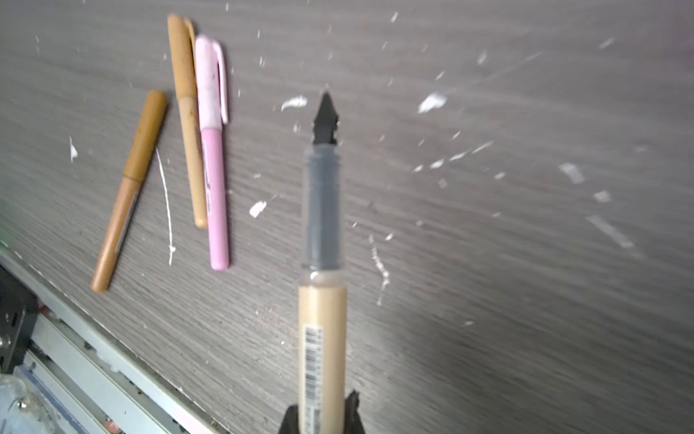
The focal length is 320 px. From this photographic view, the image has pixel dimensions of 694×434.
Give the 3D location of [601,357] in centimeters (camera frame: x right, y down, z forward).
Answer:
(9.5, 5.0, 12.5)

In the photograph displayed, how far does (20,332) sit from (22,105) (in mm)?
199

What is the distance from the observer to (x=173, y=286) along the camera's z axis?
19.5 centimetres

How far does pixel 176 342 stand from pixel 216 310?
0.120 ft

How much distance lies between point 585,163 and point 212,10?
23.1 cm

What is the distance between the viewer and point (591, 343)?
0.415 feet

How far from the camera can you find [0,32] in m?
0.313

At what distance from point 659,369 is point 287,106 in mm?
196

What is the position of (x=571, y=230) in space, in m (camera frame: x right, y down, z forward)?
(0.089, 0.006, 0.135)

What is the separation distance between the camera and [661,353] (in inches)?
4.73

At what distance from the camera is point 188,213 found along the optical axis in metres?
0.200

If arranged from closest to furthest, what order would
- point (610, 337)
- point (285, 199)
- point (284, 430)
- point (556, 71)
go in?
point (284, 430) → point (610, 337) → point (556, 71) → point (285, 199)

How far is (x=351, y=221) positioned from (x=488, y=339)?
7.9 centimetres

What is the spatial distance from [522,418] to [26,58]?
0.466m

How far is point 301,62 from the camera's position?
18.8 cm

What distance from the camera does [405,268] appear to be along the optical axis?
152 mm

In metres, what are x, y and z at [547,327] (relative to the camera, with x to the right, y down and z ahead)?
(0.080, 0.042, 0.131)

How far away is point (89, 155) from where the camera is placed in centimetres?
24.0

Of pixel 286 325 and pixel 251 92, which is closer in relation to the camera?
pixel 286 325

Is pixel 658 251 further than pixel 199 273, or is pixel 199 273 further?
pixel 199 273

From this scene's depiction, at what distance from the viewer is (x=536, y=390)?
0.129 metres

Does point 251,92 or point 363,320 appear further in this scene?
point 251,92

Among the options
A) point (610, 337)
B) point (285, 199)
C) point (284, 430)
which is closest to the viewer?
point (284, 430)
